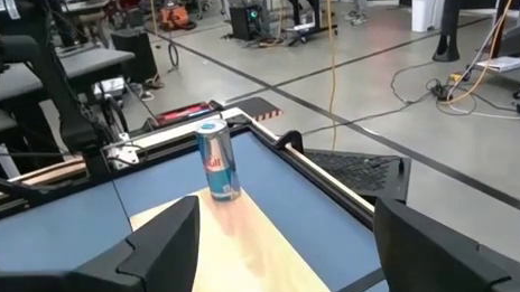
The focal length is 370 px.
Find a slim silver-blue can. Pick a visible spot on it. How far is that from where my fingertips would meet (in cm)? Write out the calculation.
Where the fingertips would meet: pixel (296, 214), depth ~ 10.9 cm
Slim silver-blue can: pixel (213, 132), depth ~ 56.3 cm
Ahead = object depth - fingertip depth = 56.3 - 10.9 = 45.4 cm
Right of the fingertips ~ -8.4 cm
Down from the fingertips ~ -4.9 cm
Distance = sqrt(ahead**2 + right**2 + down**2) = sqrt(45.4**2 + (-8.4)**2 + (-4.9)**2) = 46.4 cm
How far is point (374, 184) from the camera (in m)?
1.147
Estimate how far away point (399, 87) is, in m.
3.276
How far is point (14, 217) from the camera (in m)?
0.741
